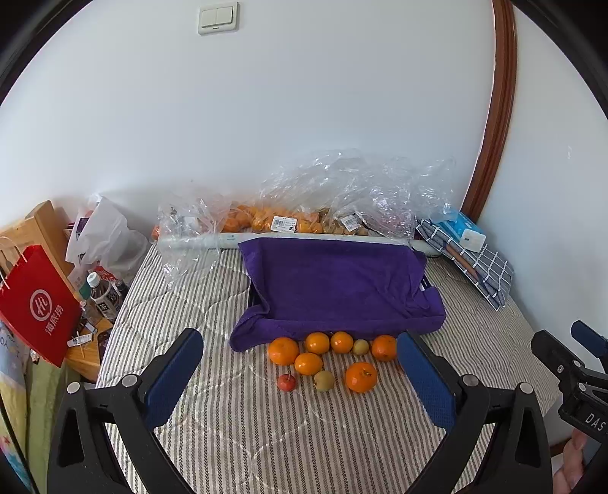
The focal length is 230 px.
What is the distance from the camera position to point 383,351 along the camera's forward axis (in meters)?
0.30

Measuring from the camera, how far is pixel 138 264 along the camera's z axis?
524mm

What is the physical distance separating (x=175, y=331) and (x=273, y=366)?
0.17 metres

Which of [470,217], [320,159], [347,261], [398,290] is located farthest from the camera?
[470,217]

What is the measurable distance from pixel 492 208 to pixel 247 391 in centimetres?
84.9

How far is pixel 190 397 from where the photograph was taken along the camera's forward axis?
9.71 inches

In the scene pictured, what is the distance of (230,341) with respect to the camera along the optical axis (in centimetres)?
30.1

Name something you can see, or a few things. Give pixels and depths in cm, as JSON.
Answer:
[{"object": "small red fruit", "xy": [286, 382], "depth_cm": 26.6}, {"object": "striped mattress", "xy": [265, 437], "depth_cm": 22.0}, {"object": "purple towel", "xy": [334, 281], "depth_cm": 43.2}]

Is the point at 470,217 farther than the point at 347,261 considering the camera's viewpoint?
Yes

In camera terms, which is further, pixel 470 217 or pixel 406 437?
pixel 470 217

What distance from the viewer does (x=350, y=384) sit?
0.27m

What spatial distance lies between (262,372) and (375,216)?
422mm

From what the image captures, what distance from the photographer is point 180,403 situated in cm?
23.7

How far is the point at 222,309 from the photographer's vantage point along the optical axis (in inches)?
14.48

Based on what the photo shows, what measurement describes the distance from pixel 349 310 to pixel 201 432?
0.29 m

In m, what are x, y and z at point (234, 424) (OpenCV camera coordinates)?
(-0.080, 0.196, 0.228)

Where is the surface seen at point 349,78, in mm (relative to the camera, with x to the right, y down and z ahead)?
(116, -437, 413)

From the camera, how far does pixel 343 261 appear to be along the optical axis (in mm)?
475
